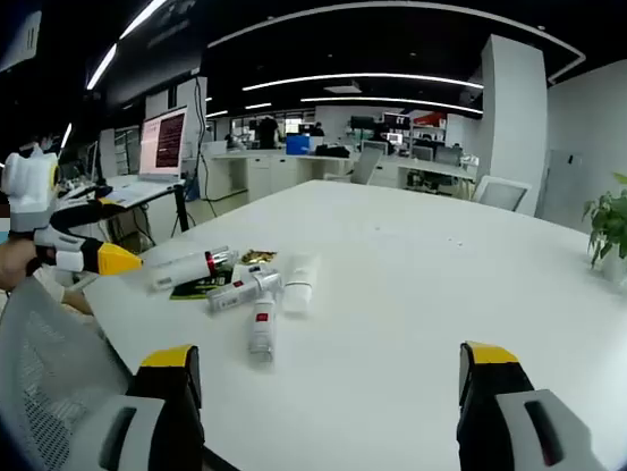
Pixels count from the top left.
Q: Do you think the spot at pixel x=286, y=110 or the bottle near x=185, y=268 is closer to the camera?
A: bottle near x=185, y=268
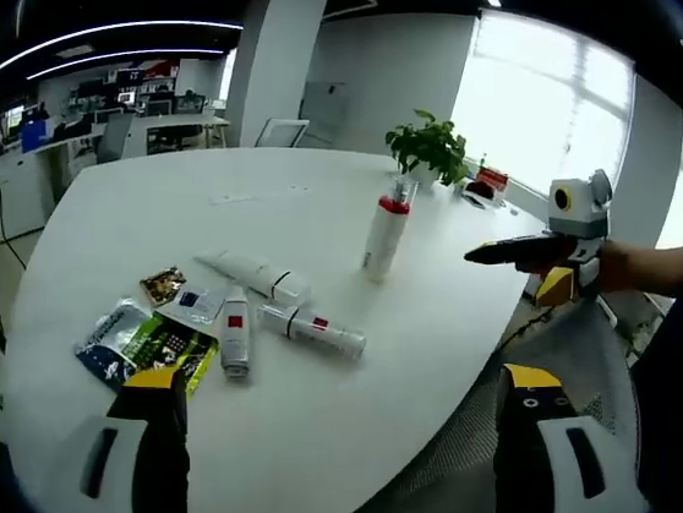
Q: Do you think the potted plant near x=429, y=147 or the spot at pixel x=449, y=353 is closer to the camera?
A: spot at pixel x=449, y=353
